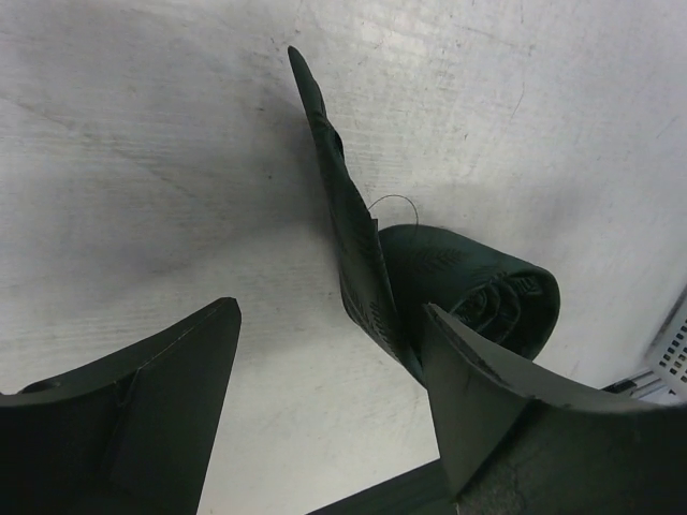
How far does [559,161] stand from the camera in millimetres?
265

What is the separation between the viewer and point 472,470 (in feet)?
0.285

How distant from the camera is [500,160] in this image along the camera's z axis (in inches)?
9.29

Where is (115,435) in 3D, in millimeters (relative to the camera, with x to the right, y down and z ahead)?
(-39, 29, 71)

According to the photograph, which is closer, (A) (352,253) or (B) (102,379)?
(B) (102,379)

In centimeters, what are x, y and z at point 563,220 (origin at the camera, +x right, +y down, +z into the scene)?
(15.7, -3.0, 29.7)

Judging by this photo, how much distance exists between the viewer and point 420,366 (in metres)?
0.160

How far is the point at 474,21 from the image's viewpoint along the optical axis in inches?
7.35

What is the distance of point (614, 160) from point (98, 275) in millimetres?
327

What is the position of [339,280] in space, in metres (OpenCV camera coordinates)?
(-0.001, 0.009, 0.214)

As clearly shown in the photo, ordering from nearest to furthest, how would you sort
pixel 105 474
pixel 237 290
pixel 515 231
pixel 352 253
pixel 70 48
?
1. pixel 105 474
2. pixel 70 48
3. pixel 352 253
4. pixel 237 290
5. pixel 515 231

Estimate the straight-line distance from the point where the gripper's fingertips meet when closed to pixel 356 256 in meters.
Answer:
0.023

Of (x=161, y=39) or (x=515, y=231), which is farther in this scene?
(x=515, y=231)

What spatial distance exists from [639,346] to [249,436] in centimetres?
50.7

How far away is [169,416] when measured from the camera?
0.093 metres

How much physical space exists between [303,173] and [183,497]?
0.403ft

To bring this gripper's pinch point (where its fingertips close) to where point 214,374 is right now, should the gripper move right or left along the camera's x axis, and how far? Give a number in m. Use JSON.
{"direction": "left", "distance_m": 0.032}

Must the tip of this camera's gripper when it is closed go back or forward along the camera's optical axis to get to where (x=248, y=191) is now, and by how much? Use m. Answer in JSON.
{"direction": "forward", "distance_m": 0.019}

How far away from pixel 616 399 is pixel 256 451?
0.703ft

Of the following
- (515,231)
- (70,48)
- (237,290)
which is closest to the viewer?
(70,48)

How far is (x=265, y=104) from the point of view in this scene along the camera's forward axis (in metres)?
0.157

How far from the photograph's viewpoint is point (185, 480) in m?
0.102

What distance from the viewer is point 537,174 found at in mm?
259

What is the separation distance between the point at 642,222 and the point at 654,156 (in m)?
0.068

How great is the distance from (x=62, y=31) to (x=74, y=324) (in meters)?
0.099

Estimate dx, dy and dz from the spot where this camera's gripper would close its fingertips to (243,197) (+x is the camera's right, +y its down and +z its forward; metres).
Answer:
(-0.034, -0.043, 0.019)

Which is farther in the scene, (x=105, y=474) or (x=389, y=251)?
(x=389, y=251)
